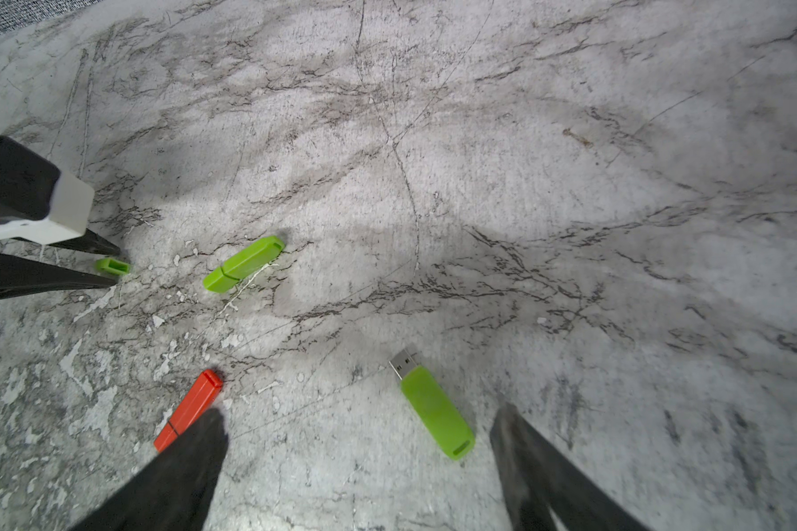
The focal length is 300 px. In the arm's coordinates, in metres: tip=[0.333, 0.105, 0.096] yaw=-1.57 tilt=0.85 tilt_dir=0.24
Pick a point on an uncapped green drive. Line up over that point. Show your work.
Uncapped green drive: at (435, 410)
Going straight down, the gripper lands at: (402, 405)
Error right in the image ≈ 0.020 m
Error up in the image ≈ -0.001 m
Image right, in the arm's axes = (cos(yaw), sin(yaw)) = (cos(-1.57), sin(-1.57)) = (0.001, -1.000)
Image up, in the arm's axes = (-sin(yaw), cos(yaw)) = (1.000, 0.001)
Move = error right × image right + error up × image up = 0.020 × (0.001, -1.000) + (-0.001) × (1.000, 0.001) = (-0.001, -0.020) m
Target = tip + move = (0.333, 0.105) + (-0.001, -0.020) = (0.332, 0.085) m
Length of the move = √((-0.001)² + (-0.020)²) = 0.02002 m
Already lined up (within 0.02 m)? 0.02002 ≥ 0.02, so no
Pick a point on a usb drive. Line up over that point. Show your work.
Usb drive: at (193, 401)
Going straight down, the gripper lands at: (402, 405)
Error right in the image ≈ -0.141 m
Error up in the image ≈ -0.001 m
Image right, in the arm's axes = (cos(yaw), sin(yaw)) = (cos(-1.57), sin(-1.57)) = (0.001, -1.000)
Image up, in the arm's axes = (-sin(yaw), cos(yaw)) = (1.000, 0.001)
Move = error right × image right + error up × image up = -0.141 × (0.001, -1.000) + (-0.001) × (1.000, 0.001) = (-0.001, 0.141) m
Target = tip + move = (0.333, 0.105) + (-0.001, 0.141) = (0.332, 0.246) m
Length of the move = √((-0.001)² + 0.141²) = 0.141 m
Already lined up (within 0.02 m)? 0.141 ≥ 0.02, so no
